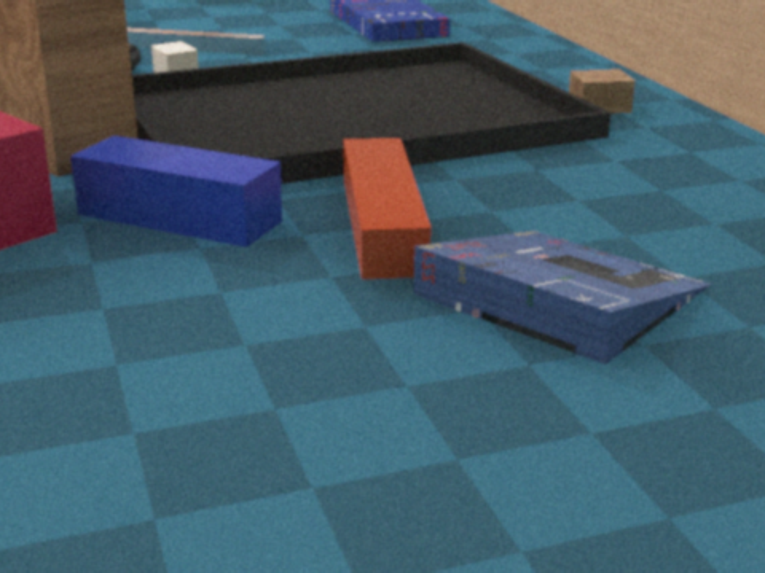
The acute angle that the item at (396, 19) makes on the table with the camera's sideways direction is 71 deg.
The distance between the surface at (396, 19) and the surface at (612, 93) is 23.0 cm.
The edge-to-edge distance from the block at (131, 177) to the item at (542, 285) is 8.7 cm.
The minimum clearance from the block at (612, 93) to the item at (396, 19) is 18.7 cm.
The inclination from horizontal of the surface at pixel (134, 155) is 0 deg.
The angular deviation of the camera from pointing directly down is 64 deg.
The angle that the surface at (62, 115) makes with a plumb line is 0 deg.
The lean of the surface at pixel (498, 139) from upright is 0 deg.
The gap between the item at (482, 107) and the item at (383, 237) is 0.8 cm.
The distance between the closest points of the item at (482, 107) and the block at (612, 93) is 1.0 cm.
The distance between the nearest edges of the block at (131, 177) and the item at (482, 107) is 0.5 cm.
